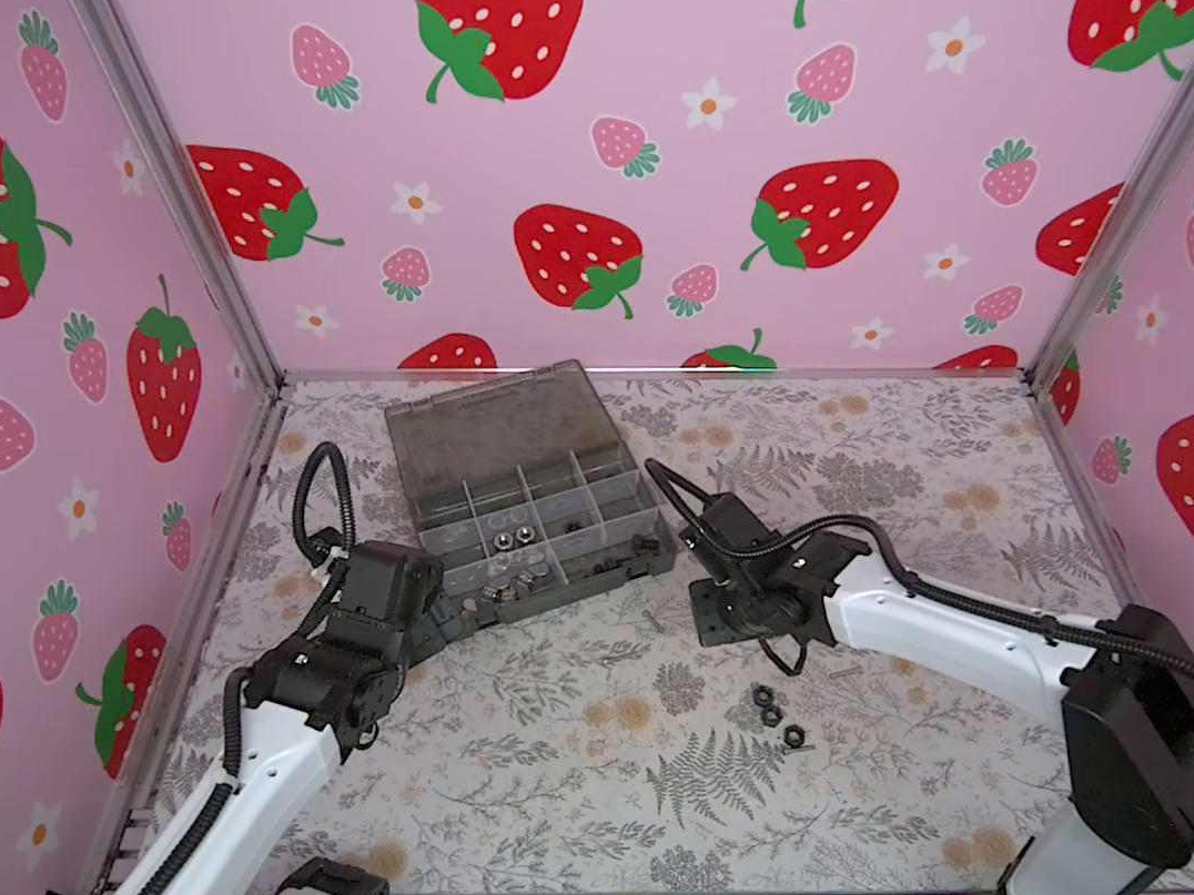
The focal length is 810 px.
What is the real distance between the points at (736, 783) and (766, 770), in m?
0.04
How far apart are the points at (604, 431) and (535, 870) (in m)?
0.56
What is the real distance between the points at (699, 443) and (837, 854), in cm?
55.0
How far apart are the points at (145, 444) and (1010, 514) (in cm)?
109.0
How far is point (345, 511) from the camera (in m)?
0.62
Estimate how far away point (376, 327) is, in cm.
119.6
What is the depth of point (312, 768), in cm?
52.2
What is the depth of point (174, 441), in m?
1.02
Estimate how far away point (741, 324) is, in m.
1.19
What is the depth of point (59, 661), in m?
0.80
